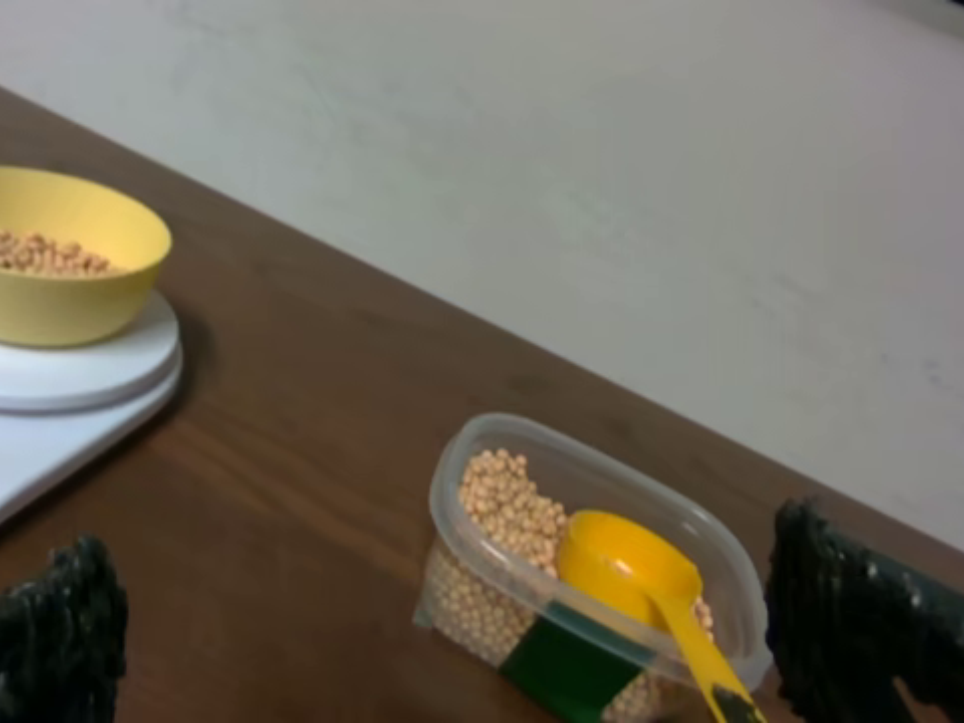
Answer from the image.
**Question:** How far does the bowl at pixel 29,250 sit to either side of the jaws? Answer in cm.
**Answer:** 20.7 cm to the left

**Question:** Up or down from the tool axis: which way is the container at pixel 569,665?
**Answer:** down

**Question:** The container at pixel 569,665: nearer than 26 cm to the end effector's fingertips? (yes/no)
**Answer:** yes

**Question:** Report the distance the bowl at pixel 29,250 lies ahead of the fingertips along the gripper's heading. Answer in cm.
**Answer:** 25.5 cm

